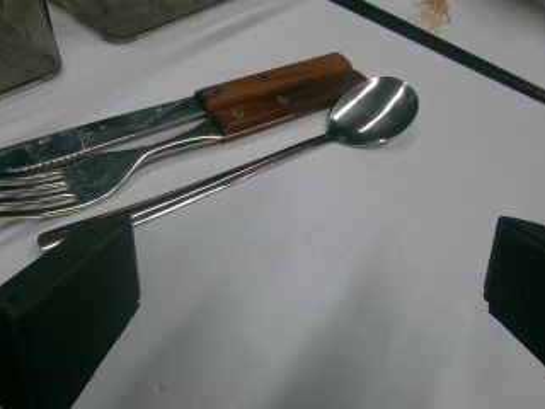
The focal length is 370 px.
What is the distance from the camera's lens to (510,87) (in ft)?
0.859

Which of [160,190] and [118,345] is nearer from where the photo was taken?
[118,345]

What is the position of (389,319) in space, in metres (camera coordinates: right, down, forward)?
(0.043, 0.043, 0.136)

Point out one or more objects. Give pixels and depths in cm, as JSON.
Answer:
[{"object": "wooden-handled knife", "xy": [275, 80], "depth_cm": 19.3}, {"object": "metal spoon", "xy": [372, 106], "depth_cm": 19.1}, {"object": "fork", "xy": [89, 179], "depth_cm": 14.4}]

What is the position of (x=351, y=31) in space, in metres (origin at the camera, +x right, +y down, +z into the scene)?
(0.058, -0.126, 0.267)

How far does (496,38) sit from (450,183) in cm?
20.8

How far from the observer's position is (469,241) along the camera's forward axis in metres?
0.166

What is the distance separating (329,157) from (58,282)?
139 mm

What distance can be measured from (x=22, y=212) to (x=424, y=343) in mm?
151

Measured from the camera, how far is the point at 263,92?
18.6 cm

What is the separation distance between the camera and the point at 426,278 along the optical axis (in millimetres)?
150

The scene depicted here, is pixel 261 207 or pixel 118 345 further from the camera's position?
pixel 261 207

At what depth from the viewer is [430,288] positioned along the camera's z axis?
147 millimetres

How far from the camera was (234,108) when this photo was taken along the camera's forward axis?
6.92 inches

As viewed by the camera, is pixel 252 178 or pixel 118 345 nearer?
pixel 118 345

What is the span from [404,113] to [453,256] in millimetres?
77

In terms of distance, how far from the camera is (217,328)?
0.400 ft

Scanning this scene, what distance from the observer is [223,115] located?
171 mm
